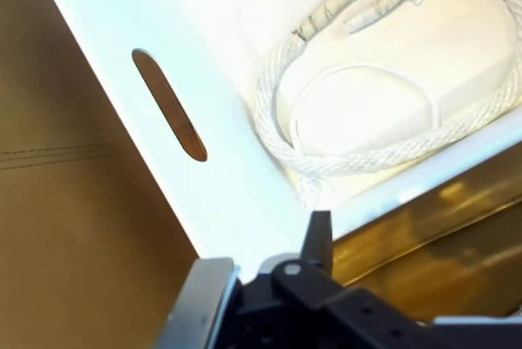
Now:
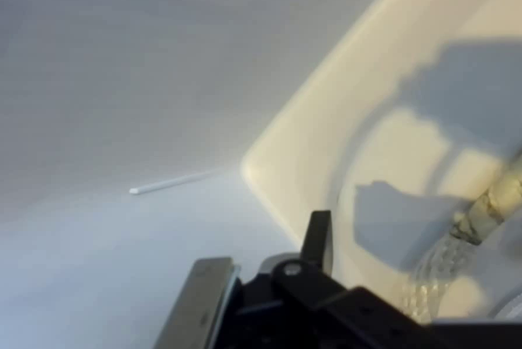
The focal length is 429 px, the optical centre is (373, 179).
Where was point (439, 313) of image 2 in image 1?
[281, 80]
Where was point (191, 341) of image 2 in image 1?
on the gripper
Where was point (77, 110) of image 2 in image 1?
out of view
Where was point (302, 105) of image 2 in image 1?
out of view
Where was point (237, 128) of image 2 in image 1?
out of view
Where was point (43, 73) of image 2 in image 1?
out of view
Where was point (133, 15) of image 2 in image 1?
out of view
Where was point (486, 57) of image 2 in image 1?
out of view
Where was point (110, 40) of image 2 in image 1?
out of view
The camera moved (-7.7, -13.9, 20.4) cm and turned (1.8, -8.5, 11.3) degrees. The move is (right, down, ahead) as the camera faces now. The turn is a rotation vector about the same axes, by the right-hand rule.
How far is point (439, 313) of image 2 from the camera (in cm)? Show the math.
Match in image 1: (281, 80)
Lens distortion: small
Corrected for the turn = (281, 80) rotated by (-1.8, 8.5, -11.3) degrees = (330, 109)
Parallax in y = 109 - 313 = -204 px
Pixels from centre = 109 - 179 = -70 px
Depth = (focal length * move down - pixels from centre * move ahead) / parallax = (429 * (-13.9) - (-70) * 20.4) / (-204) = (-5963.1 - (-1428)) / (-204) = -4535.1 / (-204) = 22.2 cm
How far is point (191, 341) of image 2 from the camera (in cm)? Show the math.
Match in image 1: it moves with the camera, so can't triangulate
Depth by eye ≈ 8.8 cm
